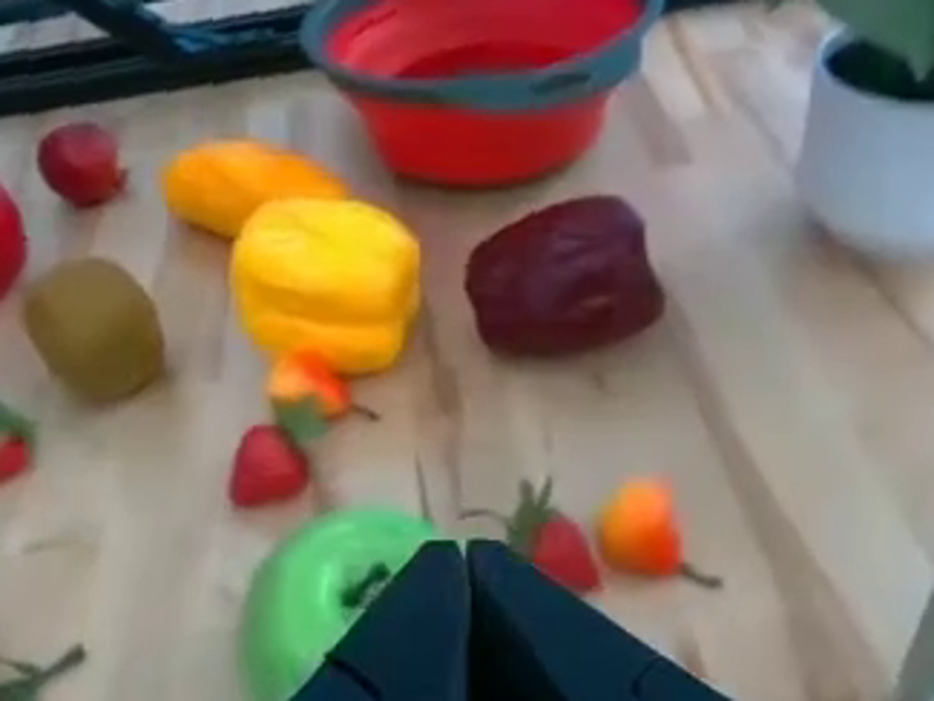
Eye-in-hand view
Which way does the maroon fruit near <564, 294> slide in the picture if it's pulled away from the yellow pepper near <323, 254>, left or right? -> Right.
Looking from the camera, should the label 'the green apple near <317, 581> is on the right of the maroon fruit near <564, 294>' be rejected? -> Yes.
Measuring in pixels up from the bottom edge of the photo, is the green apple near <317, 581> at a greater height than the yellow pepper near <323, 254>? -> No.
